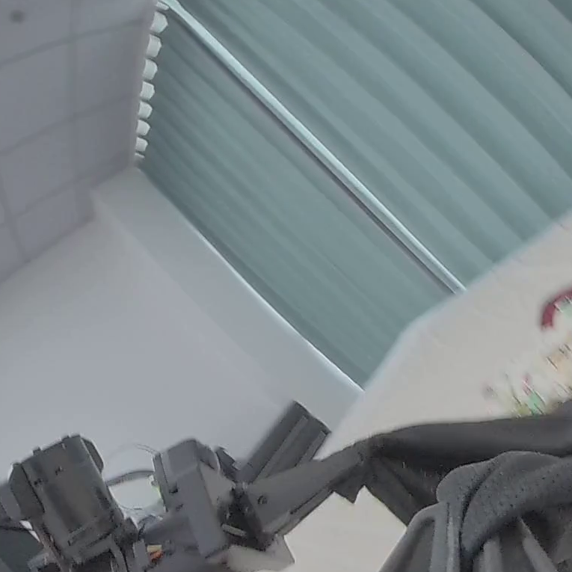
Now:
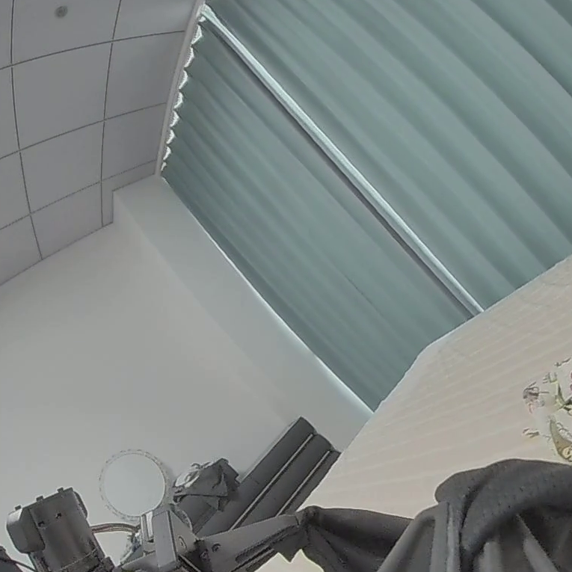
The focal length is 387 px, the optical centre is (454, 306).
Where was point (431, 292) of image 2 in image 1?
[413, 271]
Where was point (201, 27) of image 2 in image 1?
[162, 14]
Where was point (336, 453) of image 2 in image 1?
[327, 433]
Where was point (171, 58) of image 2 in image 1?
[134, 49]
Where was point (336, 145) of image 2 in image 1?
[305, 127]
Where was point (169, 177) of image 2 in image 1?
[144, 168]
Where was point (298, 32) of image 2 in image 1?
[260, 14]
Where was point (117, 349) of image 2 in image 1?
[107, 346]
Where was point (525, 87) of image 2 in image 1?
[493, 57]
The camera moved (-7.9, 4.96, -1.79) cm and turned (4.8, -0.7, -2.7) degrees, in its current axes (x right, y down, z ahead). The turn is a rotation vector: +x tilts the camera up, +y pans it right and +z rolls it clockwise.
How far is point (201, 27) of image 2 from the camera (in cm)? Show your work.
Match in image 1: (162, 14)
Lens distortion: too large to triangulate
Depth by eye ≈ 186.5 cm
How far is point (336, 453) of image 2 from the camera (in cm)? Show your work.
Match in image 1: (327, 433)
Lens distortion: too large to triangulate
Depth by eye ≈ 283.9 cm
